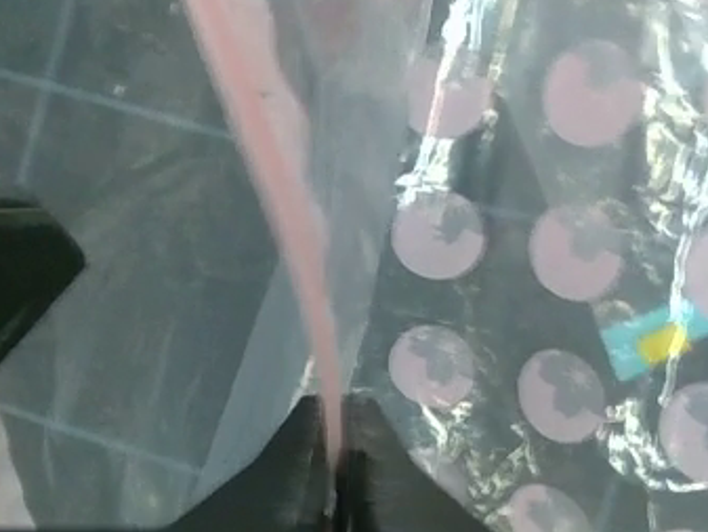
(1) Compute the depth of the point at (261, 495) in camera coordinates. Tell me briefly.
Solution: The camera depth at the point at (261, 495) is 0.093m.
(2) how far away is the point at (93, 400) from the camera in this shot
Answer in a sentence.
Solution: The distance between the lens and the point at (93, 400) is 0.275m.
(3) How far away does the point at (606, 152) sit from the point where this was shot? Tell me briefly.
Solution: From the lens, the point at (606, 152) is about 0.251m away.
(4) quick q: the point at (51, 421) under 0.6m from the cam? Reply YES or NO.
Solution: YES.
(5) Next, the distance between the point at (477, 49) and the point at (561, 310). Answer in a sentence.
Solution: The point at (477, 49) and the point at (561, 310) sit about 0.084m from each other.
